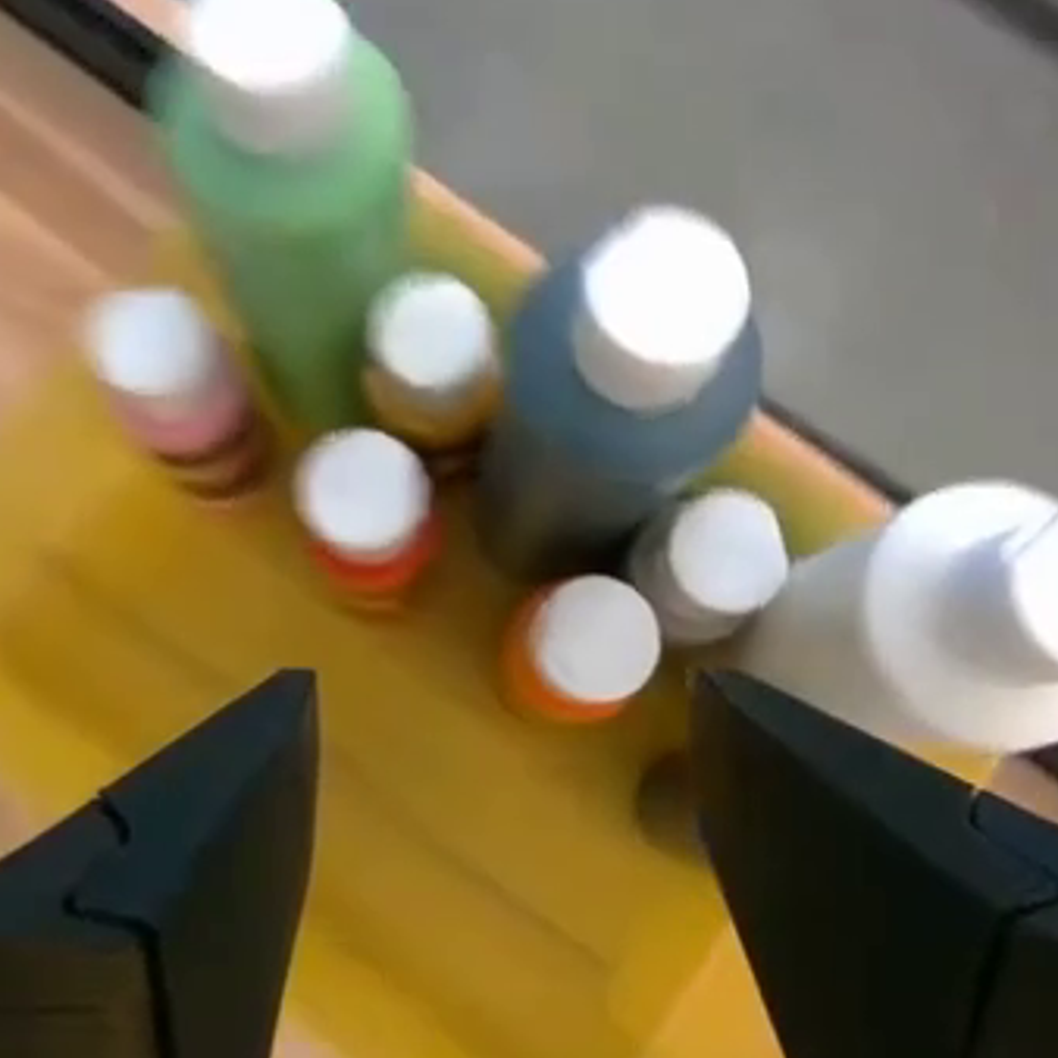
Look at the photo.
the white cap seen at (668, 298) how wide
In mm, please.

27 millimetres

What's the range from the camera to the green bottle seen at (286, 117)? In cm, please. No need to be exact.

18 centimetres

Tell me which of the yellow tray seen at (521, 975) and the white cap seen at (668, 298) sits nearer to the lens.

The white cap

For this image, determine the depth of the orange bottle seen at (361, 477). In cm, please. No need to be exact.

22 centimetres

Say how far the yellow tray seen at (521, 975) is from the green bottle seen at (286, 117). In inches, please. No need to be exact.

9 inches

